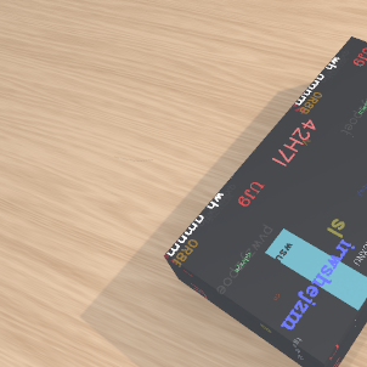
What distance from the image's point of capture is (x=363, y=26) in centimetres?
29.6

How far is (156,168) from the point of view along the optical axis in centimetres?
27.7

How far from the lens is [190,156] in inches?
10.88

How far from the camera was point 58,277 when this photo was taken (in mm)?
256

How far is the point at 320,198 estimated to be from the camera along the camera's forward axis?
0.705ft

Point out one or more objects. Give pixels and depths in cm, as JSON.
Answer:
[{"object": "box", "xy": [335, 201], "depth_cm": 21.3}]

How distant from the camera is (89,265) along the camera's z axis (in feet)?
0.84

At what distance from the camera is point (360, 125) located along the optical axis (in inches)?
9.03

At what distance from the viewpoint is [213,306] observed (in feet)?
0.75
